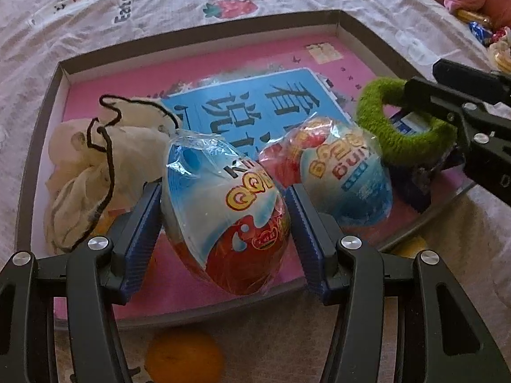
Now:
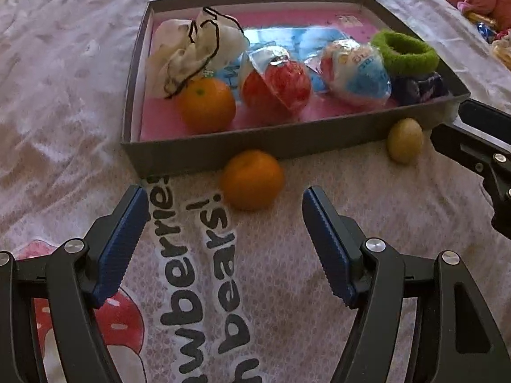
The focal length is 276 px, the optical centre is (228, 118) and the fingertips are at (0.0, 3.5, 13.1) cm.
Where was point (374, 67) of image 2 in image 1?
[369, 180]
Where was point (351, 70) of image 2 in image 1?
[332, 189]
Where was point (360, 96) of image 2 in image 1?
[346, 225]
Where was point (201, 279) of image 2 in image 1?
out of view
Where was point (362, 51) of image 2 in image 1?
[348, 153]
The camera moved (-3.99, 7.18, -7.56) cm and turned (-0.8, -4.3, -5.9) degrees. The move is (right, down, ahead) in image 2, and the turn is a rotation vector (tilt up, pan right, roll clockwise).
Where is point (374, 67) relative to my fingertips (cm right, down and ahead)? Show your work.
In image 1: (369, 180)
Lens distortion: too large to triangulate
Depth by eye ≈ 18.5 cm
Right of the camera ≈ 11.1 cm
Down from the camera ≈ -3.8 cm
Offset = (right, down, depth) − fingertips = (11.1, -3.8, 18.5) − (0.0, 3.5, 13.1) = (11.1, -7.3, 5.4) cm
Would closing now pinch that exact spot? no
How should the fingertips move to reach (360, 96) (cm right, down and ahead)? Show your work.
In image 1: (346, 225)
Lens distortion: too large to triangulate
Depth by eye ≈ 19.0 cm
Right of the camera ≈ 9.9 cm
Down from the camera ≈ -1.6 cm
Offset = (right, down, depth) − fingertips = (9.9, -1.6, 19.0) − (0.0, 3.5, 13.1) = (9.9, -5.1, 5.9) cm
Would closing now pinch that exact spot? no
